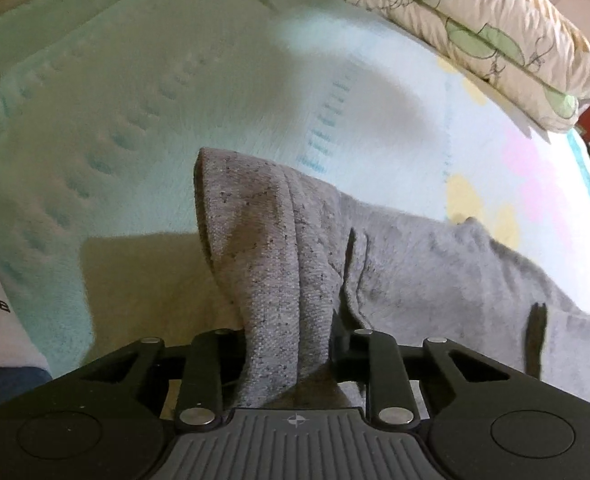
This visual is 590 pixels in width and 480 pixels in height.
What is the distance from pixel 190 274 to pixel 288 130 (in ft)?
0.54

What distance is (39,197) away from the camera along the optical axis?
0.561 ft

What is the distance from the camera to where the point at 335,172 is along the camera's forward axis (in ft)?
0.94

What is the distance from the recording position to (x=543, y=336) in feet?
0.88

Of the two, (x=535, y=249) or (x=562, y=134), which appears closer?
(x=535, y=249)

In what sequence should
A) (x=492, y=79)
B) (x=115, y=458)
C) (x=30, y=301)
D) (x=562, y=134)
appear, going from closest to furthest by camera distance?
(x=115, y=458) < (x=30, y=301) < (x=492, y=79) < (x=562, y=134)

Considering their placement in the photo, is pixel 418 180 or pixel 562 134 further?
pixel 562 134

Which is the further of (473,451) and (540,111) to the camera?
(540,111)

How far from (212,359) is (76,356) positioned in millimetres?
123

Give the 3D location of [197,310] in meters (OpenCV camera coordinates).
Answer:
(-0.058, 0.041, 0.185)

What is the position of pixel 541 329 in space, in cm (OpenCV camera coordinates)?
(26.3, 9.5, 27.0)

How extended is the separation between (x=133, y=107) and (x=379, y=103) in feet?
0.93

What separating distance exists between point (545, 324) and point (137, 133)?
1.414ft

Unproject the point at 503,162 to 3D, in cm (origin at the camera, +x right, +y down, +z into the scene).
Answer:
(33.9, -12.5, 45.0)

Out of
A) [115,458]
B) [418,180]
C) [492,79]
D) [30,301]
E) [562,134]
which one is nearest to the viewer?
[115,458]

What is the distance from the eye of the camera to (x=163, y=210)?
20.7 cm

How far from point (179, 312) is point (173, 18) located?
347 millimetres

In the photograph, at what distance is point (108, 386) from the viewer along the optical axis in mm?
63

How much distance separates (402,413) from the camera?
5.9cm

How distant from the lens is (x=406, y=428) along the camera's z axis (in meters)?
0.06

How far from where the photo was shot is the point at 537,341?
10.45 inches

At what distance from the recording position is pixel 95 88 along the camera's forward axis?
0.23 metres

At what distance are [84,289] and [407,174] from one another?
1.002ft
